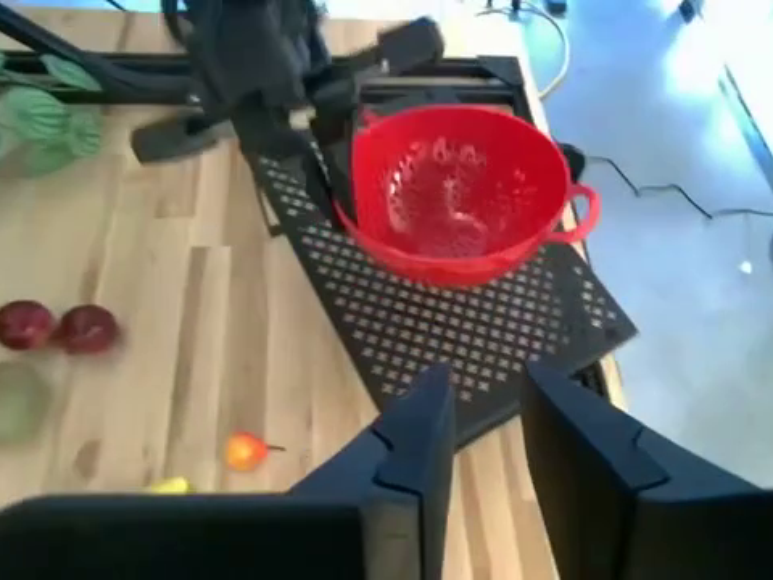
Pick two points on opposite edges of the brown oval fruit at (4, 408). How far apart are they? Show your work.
True span ≈ 6.9 cm
Endpoints: (4, 363), (4, 445)
Span in the image = 445 − 363 = 82 px
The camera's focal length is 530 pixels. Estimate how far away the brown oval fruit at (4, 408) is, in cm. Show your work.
Distance from the camera = focal length × true span / span in the image = 530 × 6.9 / 82 = 44.6 cm
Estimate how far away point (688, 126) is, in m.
2.02
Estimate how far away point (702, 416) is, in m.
1.45
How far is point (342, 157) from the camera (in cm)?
31.1
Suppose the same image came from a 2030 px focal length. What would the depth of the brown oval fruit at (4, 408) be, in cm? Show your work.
Distance from the camera = focal length × true span / span in the image = 2030 × 6.9 / 82 = 170.8 cm
